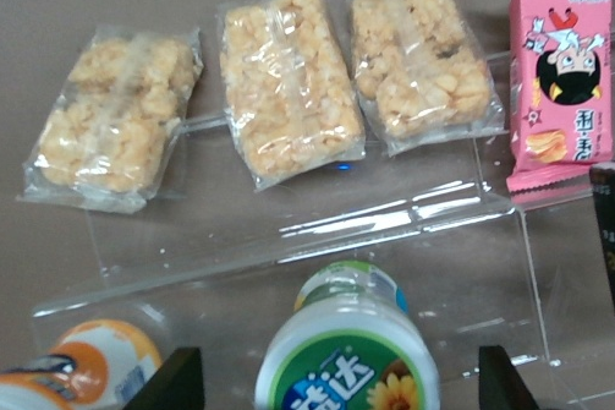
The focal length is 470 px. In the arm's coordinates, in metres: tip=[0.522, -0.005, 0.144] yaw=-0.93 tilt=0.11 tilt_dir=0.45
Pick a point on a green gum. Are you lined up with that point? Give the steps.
Green gum: at (347, 387)
Spot straight below the gripper: (345, 351)
Offset right in the picture: about 0.002 m
Offset up in the picture: about -0.004 m
Picture right, in the arm's axes = (cos(yaw), sin(yaw)) = (cos(-0.93), sin(-0.93)) = (0.598, -0.802)
Picture up, in the arm's axes = (-sin(yaw), cos(yaw)) = (0.802, 0.598)
Move = offset right * picture right + offset up * picture up = 0.002 * (0.598, -0.802) + (-0.004) * (0.802, 0.598) = (-0.002, -0.004) m
Target = tip + move = (0.522, -0.005) + (-0.002, -0.004) = (0.520, -0.009) m
Length of the move = sqrt((-0.002)^2 + (-0.004)^2) = 0.004 m
Lined up (within 0.02 m)? 0.004 < 0.02, so yes
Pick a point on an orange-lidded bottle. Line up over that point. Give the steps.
Orange-lidded bottle: at (70, 378)
Spot straight below the gripper: (345, 351)
Offset right in the picture: about -0.097 m
Offset up in the picture: about -0.011 m
Picture right, in the arm's axes = (cos(yaw), sin(yaw)) = (cos(-0.93), sin(-0.93)) = (0.598, -0.802)
Picture up, in the arm's axes = (-sin(yaw), cos(yaw)) = (0.802, 0.598)
Move = offset right * picture right + offset up * picture up = -0.097 * (0.598, -0.802) + (-0.011) * (0.802, 0.598) = (-0.067, 0.071) m
Target = tip + move = (0.522, -0.005) + (-0.067, 0.071) = (0.455, 0.066) m
Length of the move = sqrt((-0.067)^2 + 0.071^2) = 0.098 m
Lined up before the move (within 0.02 m)? 0.098 >= 0.02, so no
